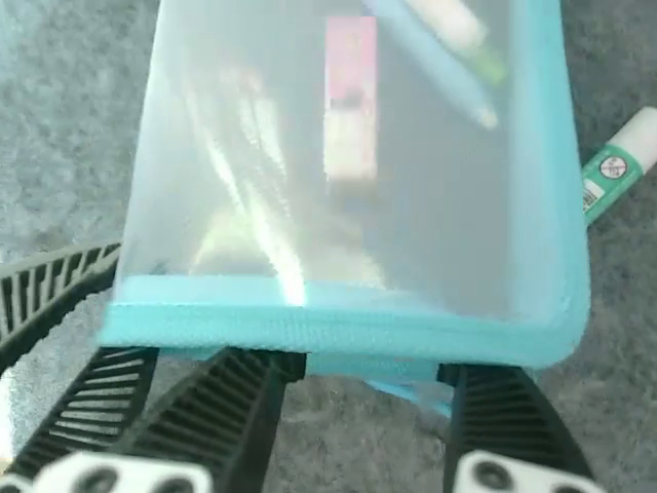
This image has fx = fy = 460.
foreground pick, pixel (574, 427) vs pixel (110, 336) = Pixel (110, 336).
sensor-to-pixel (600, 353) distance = 223 mm.
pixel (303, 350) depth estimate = 108 mm.
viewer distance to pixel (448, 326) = 106 mm.
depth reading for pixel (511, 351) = 105 mm.
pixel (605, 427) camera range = 230 mm.
